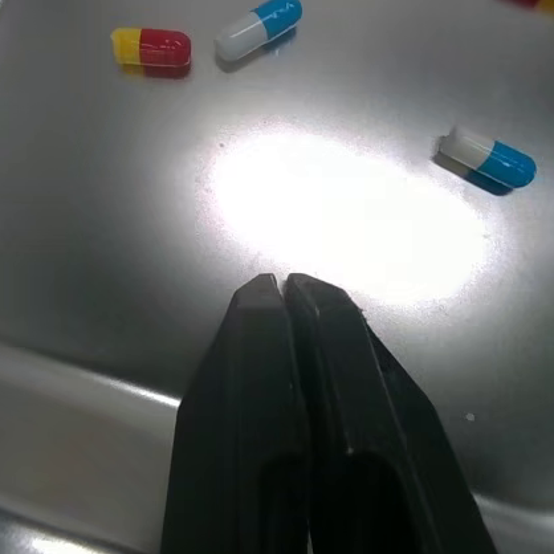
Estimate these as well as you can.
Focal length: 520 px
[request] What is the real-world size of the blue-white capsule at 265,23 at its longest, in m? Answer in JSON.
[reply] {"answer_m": 0.021}
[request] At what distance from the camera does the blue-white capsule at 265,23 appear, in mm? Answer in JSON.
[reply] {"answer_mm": 114}
